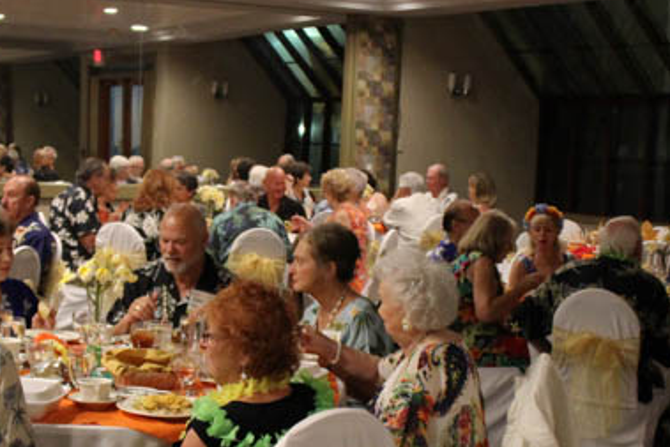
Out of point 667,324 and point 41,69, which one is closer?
point 667,324

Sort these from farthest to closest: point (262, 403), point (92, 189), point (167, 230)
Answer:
1. point (92, 189)
2. point (167, 230)
3. point (262, 403)

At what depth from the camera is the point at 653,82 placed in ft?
48.7

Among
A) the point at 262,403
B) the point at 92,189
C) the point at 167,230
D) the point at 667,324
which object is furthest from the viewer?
the point at 92,189

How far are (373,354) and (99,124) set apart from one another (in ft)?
33.4

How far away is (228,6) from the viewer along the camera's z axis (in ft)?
45.9

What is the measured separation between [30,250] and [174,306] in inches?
56.2

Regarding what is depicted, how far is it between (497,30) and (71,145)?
5.42 metres

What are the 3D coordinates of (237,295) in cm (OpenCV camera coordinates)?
(-23, 17, 306)

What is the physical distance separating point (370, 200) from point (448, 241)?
4.62 meters

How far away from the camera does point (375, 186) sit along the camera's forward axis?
14337mm

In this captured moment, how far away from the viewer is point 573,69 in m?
15.7

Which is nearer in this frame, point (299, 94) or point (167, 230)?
point (167, 230)

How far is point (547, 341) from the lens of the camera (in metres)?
6.07

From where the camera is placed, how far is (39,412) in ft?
11.0

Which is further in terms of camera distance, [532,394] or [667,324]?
[667,324]

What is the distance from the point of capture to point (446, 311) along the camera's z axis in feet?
12.0

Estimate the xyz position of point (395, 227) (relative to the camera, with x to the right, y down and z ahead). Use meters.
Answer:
(0.49, 0.03, 10.96)

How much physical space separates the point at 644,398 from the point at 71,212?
335 cm

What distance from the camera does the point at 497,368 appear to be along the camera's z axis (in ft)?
19.2

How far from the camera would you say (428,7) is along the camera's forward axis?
1442 cm

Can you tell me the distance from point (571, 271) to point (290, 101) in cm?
1152

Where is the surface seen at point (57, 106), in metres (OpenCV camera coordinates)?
(-2.92, -1.23, 13.61)
